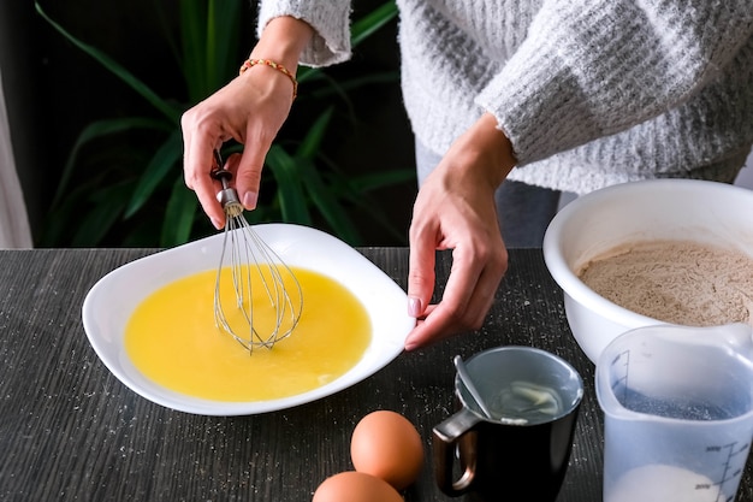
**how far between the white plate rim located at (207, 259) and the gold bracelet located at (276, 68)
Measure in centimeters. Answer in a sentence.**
The vector from the white plate rim located at (207, 259) to the gold bracelet located at (276, 68) has a length of 16.8 cm.

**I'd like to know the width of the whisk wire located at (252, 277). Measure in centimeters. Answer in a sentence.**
The real width of the whisk wire located at (252, 277) is roughly 6.2 cm.

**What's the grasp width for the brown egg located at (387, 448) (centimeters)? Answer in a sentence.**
From the image, the width of the brown egg located at (387, 448) is estimated at 4.7 cm.

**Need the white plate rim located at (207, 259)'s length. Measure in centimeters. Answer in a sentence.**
The overall length of the white plate rim located at (207, 259) works out to 25.2 cm.

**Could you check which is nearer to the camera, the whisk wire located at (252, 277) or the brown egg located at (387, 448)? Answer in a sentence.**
Comparing the whisk wire located at (252, 277) with the brown egg located at (387, 448), the nearer to the camera is the brown egg.

